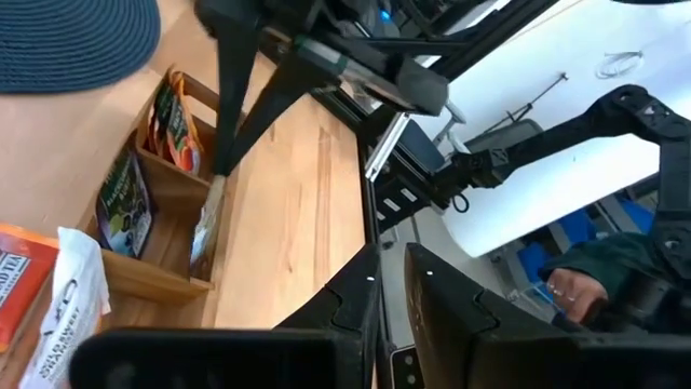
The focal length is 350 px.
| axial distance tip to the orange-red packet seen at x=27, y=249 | 7.4 cm |
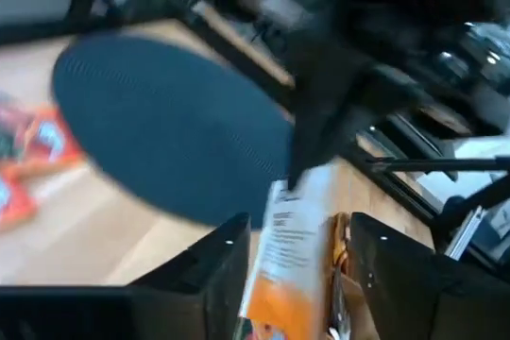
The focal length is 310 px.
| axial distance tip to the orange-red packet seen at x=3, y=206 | 10.9 cm |
